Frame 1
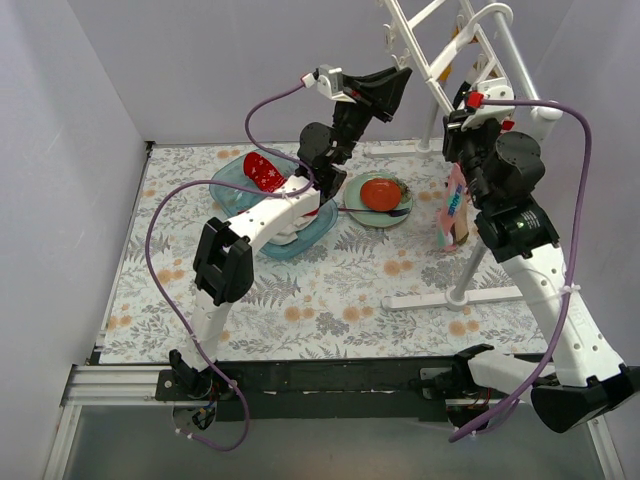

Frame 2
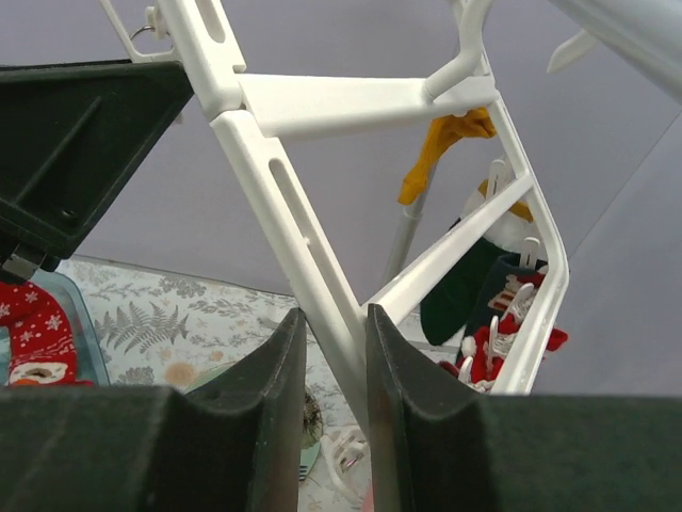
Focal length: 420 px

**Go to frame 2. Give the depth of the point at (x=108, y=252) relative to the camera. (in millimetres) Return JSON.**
{"result_mm": 747}

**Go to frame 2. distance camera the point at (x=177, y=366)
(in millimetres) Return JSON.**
{"result_mm": 610}

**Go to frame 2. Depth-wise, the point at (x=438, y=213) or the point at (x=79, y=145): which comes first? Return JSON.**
{"result": "point at (x=79, y=145)"}

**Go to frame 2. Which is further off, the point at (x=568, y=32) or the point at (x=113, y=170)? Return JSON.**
{"result": "point at (x=568, y=32)"}

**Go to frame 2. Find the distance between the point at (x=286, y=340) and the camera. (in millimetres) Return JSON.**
{"result_mm": 105}

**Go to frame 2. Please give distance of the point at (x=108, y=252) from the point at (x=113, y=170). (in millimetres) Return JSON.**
{"result_mm": 672}

